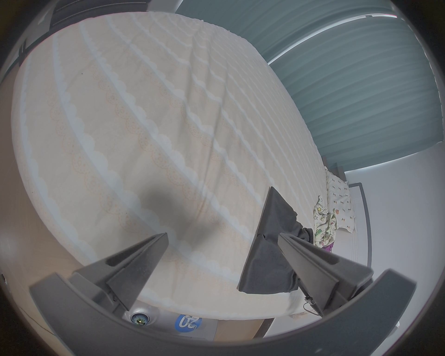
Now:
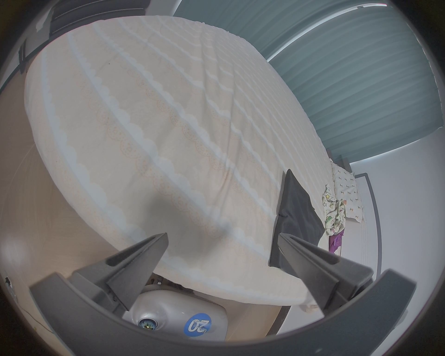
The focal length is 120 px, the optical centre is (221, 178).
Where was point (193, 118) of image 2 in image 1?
[167, 138]
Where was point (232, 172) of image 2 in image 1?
[209, 201]
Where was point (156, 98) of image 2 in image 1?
[126, 115]
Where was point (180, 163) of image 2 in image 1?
[148, 197]
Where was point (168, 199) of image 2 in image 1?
[135, 236]
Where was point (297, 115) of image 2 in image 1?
[294, 122]
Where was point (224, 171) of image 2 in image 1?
[199, 201]
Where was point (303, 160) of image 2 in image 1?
[296, 174]
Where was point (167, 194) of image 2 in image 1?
[134, 231]
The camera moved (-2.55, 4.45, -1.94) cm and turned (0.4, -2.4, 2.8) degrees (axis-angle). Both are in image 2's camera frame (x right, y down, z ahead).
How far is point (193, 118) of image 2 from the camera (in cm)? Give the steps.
Same point in image 1: (167, 138)
Lens distortion: too large to triangulate
Depth ≈ 17.2 cm
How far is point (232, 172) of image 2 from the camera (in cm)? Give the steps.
Same point in image 1: (209, 201)
Lens distortion: small
With the camera's turn undone = (209, 201) rotated by (-0.4, 2.4, -2.8) degrees = (215, 202)
Parallax in y = 202 − 172 = 30 px
Pixels from centre = 202 − 178 = 24 px
Depth = (focal length × move down − pixels from centre × move ahead) / parallax = (120 × 4.45 − 24 × (-1.94)) / 30 = (534 − (-46.56)) / 30 = 580.56 / 30 = 19.4 cm
